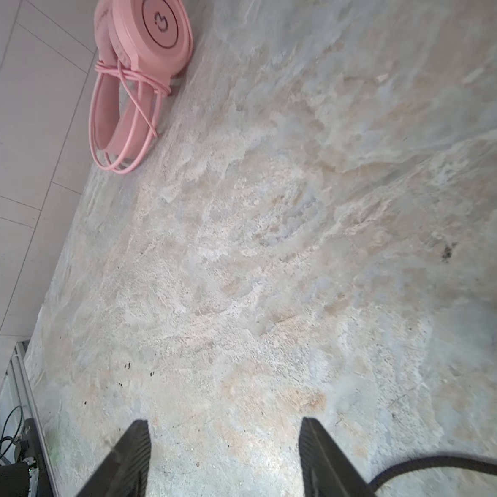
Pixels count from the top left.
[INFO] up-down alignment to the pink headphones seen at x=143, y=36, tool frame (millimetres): 169 up
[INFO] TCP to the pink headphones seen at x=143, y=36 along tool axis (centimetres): 35.3
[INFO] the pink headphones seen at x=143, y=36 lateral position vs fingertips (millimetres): 88 to the left
